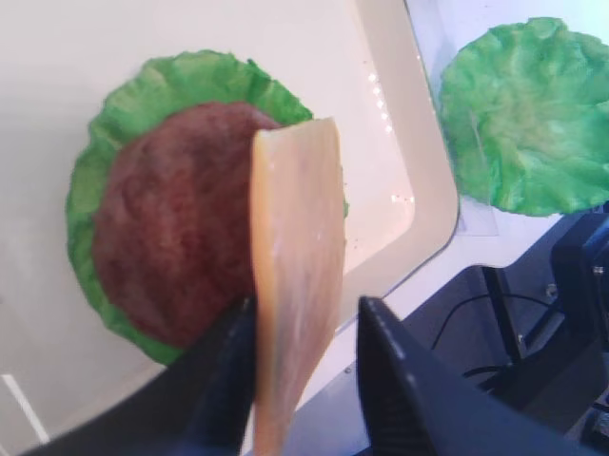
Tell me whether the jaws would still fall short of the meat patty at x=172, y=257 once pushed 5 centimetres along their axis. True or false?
false

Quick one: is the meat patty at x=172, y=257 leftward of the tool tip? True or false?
true

